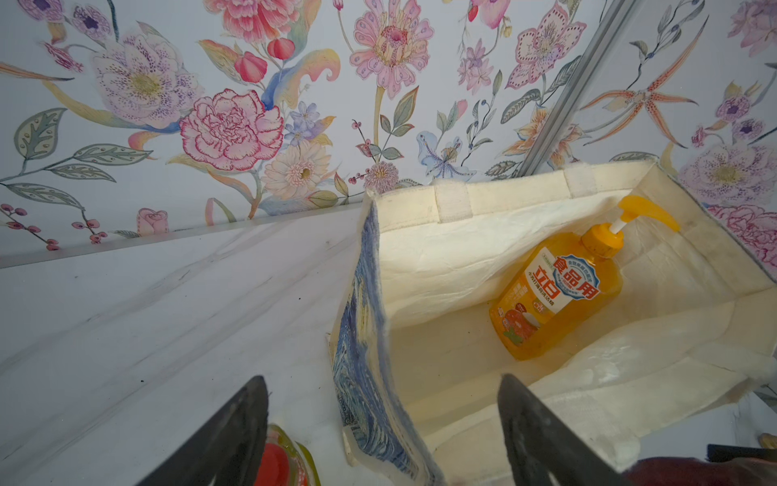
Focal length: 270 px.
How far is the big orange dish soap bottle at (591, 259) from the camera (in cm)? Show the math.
Real size ≈ 25.5 cm
Edges: (497, 332), (659, 207)
Size in pixels = √((659 − 497)² + (332 − 207)²) = 205 px
Distance = focal length × real size ÷ size in pixels = 270 × 25.5 ÷ 205 = 33.6 cm
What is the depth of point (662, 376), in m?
0.191
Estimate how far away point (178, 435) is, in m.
0.309
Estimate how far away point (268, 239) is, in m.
0.507
